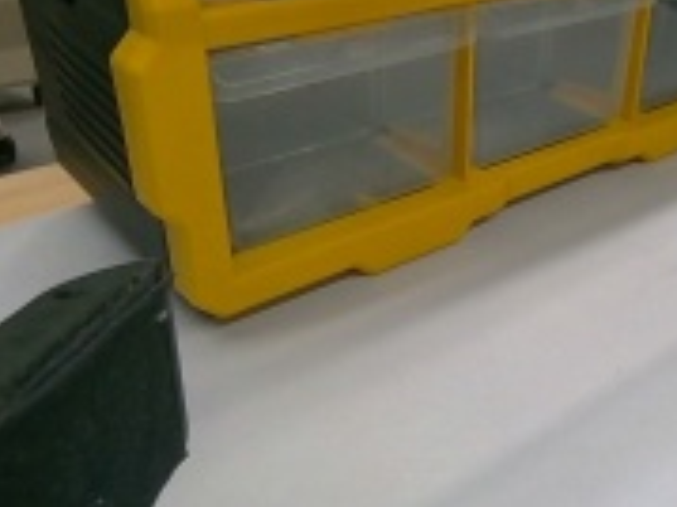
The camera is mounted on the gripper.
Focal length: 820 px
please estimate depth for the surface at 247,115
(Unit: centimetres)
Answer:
30.4 cm
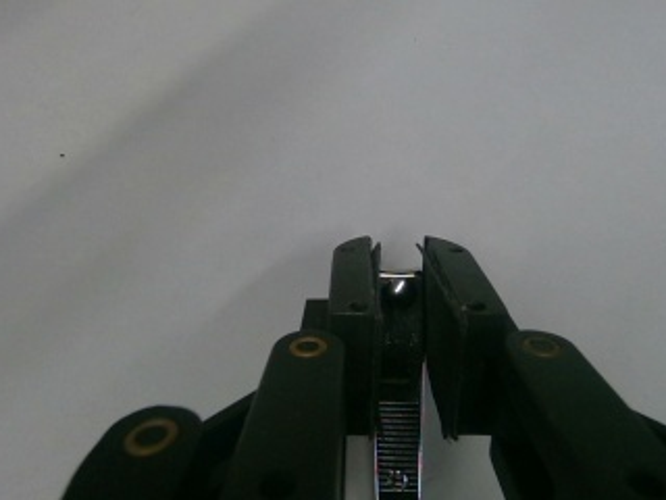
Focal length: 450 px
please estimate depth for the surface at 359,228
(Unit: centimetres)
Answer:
11.7 cm
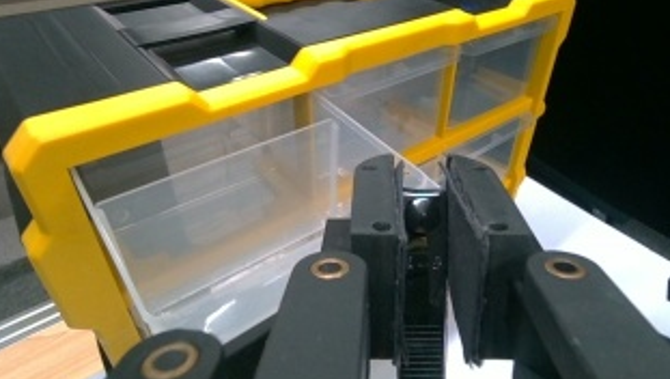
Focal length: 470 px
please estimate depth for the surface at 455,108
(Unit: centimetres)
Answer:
36.2 cm
